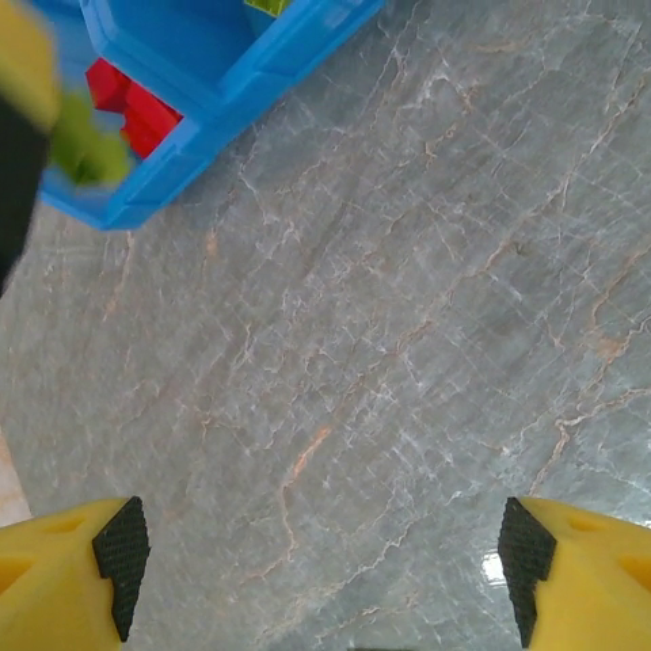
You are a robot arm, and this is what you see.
Along the image's horizontal axis, which side of the jaws does the blue bin at [213, 57] fall on?
A: right
B: left
B
left or right: which way does the blue bin at [213, 57] go to reach the lime green lego at [92, 156]?
A: right
B: left
B
Picture-wise, does getting the lime green lego at [92, 156] to the blue bin at [213, 57] require moving it down or up?
A: up
B: down
A
From the camera's point of view, does the lime green lego at [92, 156] need to move closer or farther to get to the blue bin at [213, 57]?
A: closer
B: farther
B
